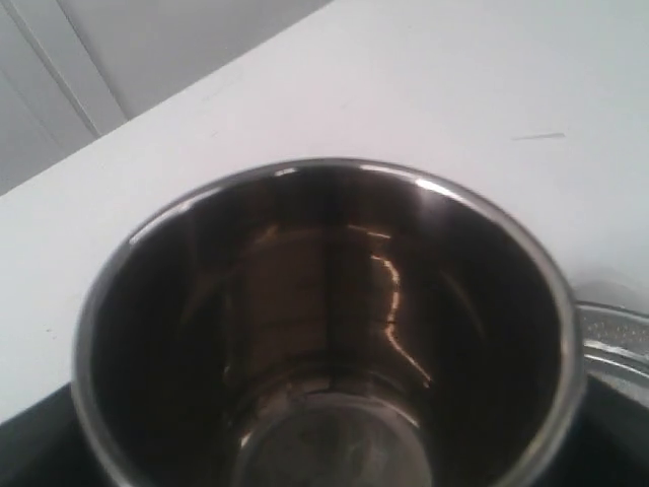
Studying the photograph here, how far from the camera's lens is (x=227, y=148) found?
416mm

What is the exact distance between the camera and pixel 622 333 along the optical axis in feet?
0.769

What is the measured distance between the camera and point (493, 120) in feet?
1.258

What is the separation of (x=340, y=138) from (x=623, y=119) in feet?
0.674

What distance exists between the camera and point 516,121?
37.9cm

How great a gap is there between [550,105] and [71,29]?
69.0 cm

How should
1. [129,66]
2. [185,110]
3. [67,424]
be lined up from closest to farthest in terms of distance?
[67,424], [185,110], [129,66]

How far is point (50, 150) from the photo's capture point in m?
0.849

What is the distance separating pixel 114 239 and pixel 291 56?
9.41 inches

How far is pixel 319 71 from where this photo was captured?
1.506ft

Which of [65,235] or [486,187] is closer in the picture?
[486,187]

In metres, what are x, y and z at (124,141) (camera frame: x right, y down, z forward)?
(-0.176, -0.070, 0.444)

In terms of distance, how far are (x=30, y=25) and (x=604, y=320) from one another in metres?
0.811

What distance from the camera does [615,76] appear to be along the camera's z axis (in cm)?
39.0

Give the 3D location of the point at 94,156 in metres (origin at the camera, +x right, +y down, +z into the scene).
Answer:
(-0.198, -0.056, 0.437)

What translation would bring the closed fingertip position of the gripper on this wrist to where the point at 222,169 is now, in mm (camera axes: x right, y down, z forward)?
(-82, -73, 282)

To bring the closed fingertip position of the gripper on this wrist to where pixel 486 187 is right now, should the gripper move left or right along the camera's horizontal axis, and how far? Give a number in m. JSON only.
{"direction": "right", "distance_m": 0.111}

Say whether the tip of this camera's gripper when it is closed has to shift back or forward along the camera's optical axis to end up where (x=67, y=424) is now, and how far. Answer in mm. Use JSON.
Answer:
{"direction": "back", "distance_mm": 54}

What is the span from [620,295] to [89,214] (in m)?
0.369

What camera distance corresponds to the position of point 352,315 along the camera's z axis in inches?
4.71

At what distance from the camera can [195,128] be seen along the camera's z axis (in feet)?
1.446

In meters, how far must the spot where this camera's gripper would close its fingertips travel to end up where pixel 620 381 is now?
0.201

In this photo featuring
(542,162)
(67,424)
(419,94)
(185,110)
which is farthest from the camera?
(185,110)

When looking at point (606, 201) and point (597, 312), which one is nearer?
point (597, 312)

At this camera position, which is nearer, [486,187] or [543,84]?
[486,187]

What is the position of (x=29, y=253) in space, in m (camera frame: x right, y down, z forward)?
(-0.219, 0.024, 0.377)

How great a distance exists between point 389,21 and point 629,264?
314 mm
